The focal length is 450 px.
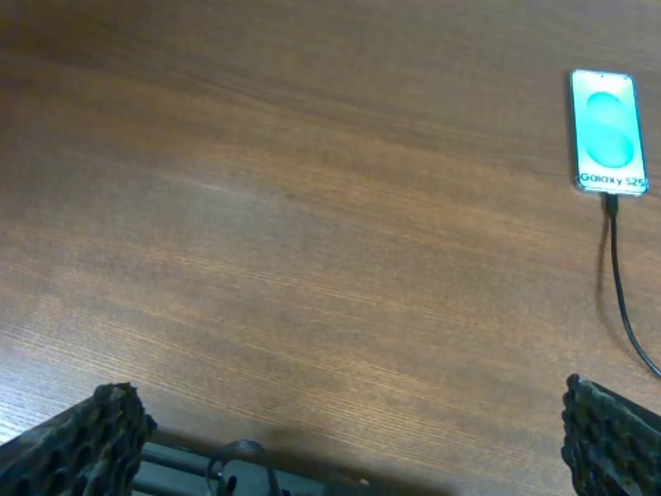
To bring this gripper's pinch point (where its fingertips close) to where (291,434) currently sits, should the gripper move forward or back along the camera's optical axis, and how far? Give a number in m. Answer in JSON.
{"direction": "forward", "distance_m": 0.269}

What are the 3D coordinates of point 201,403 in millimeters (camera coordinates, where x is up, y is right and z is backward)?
(-127, -105, -373)

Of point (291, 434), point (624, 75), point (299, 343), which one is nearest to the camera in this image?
point (291, 434)

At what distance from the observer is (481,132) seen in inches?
17.97

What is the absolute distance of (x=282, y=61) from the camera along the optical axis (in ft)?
1.606

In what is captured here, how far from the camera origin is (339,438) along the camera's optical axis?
362mm

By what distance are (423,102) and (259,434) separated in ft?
1.177

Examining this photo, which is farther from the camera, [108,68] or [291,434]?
[108,68]

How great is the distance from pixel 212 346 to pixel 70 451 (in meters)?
0.323

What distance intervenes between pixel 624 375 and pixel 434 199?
231 millimetres

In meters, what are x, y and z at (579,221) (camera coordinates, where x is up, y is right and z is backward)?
(0.026, 0.244, -0.422)

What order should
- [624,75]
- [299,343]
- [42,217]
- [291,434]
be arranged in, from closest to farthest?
1. [291,434]
2. [299,343]
3. [42,217]
4. [624,75]

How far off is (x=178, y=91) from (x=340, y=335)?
0.305 metres

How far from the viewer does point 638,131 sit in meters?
0.449

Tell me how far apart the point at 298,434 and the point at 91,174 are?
12.30 inches

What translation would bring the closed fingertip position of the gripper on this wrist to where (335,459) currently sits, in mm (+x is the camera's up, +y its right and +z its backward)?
(-136, -1, -262)

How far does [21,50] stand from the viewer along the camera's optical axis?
1.628ft

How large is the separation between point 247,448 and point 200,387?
69 millimetres

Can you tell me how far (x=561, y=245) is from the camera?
1.356ft

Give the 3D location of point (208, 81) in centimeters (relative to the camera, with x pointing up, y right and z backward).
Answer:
(17.6, -12.8, -48.1)

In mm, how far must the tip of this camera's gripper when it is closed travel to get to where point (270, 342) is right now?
303

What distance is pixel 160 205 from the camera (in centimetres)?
43.3

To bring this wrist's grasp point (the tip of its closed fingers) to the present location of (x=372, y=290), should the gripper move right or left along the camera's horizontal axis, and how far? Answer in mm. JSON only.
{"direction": "right", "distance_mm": 33}

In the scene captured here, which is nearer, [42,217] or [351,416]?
[351,416]

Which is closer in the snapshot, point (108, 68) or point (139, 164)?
point (139, 164)

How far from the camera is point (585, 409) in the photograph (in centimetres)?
8.6

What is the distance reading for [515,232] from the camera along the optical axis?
419 millimetres
